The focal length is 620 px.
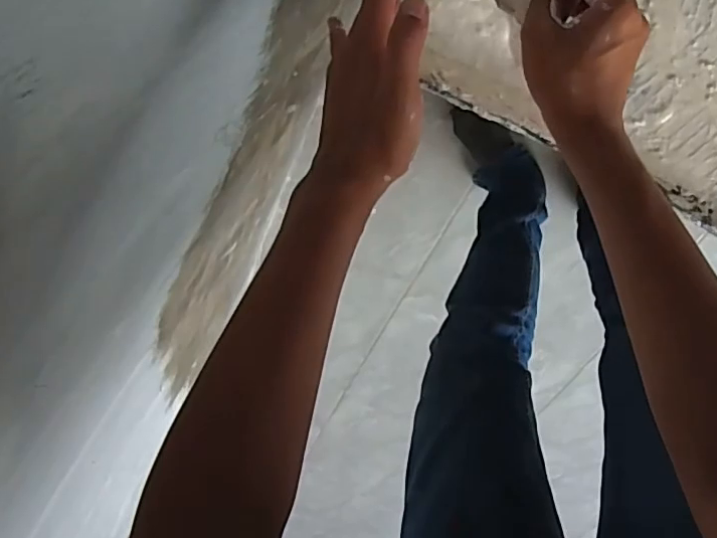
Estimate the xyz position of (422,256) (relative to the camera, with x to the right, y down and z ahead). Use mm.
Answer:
(120, -24, 1164)

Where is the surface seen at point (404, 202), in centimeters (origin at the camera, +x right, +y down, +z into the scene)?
(8.3, -12.1, 111.8)

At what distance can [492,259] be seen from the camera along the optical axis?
2.682ft

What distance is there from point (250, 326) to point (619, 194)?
217 millimetres

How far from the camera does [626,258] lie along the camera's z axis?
0.33m

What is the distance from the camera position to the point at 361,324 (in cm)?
128.1

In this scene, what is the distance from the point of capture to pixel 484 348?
655 mm

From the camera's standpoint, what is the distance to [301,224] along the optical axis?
34.3 cm

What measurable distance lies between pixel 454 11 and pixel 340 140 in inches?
7.38

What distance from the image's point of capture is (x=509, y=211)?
2.915 feet

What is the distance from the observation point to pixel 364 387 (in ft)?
4.66

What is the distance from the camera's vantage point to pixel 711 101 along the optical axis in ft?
1.39

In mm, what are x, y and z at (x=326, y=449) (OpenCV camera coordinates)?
(-92, 483, 1612)

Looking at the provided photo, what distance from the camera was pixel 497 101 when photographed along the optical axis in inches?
17.69

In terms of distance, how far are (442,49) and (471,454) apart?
37.7cm
